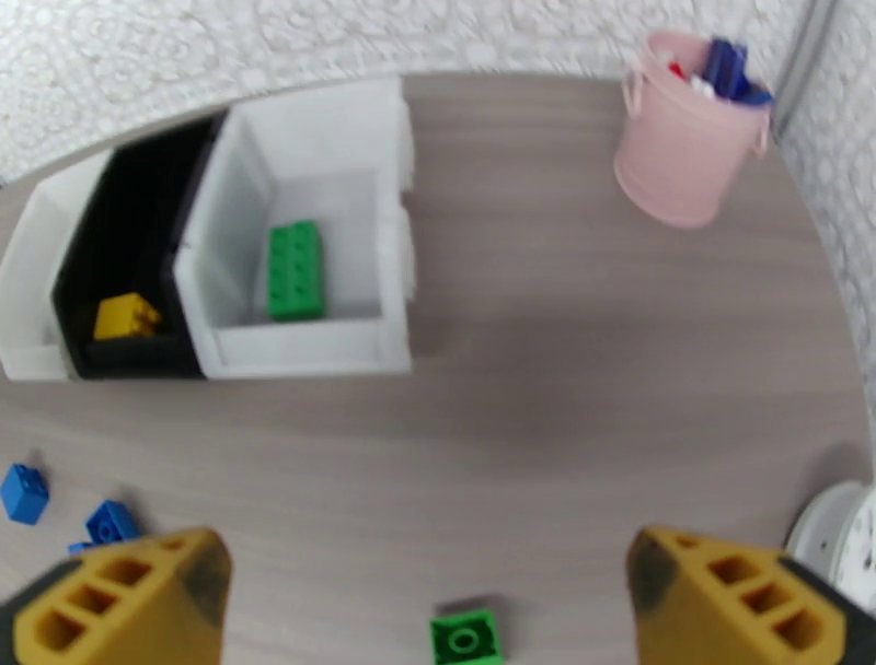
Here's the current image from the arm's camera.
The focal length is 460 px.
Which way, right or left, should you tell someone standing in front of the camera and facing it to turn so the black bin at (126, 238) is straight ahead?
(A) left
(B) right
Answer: (B)
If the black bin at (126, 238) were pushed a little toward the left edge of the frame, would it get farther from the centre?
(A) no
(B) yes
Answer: (B)
